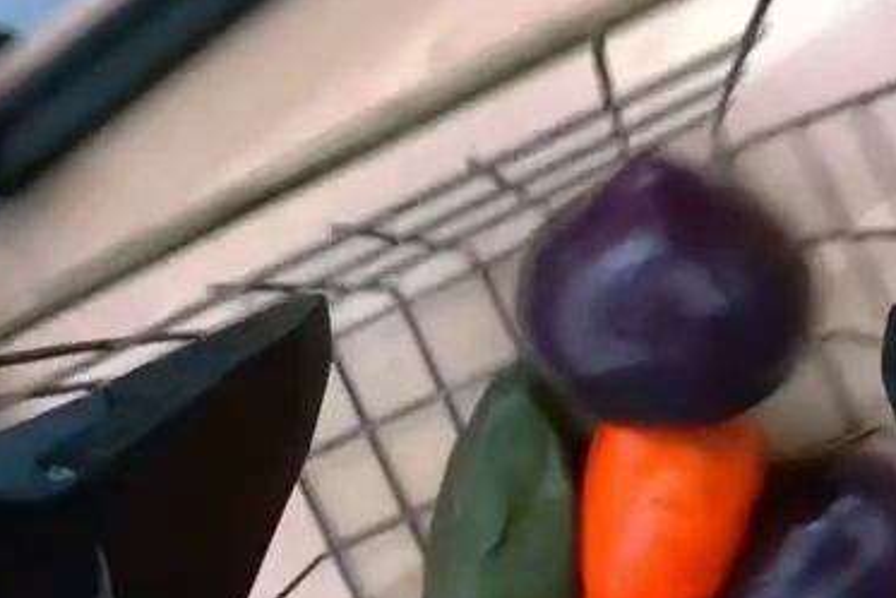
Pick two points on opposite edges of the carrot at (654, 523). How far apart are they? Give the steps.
Real span ≈ 3.9 cm
Opposite edges: (580, 523), (748, 523)
Span in pixels = 748 − 580 = 168 px
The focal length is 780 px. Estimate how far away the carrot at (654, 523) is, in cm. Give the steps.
Distance from the camera = focal length × real span ÷ span in pixels = 780 × 3.9 ÷ 168 = 18.1 cm
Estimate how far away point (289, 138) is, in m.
0.227
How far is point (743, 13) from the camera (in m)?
0.211
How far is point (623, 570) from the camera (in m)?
0.177
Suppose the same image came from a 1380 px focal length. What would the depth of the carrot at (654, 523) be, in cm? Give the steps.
Distance from the camera = focal length × real span ÷ span in pixels = 1380 × 3.9 ÷ 168 = 32.0 cm
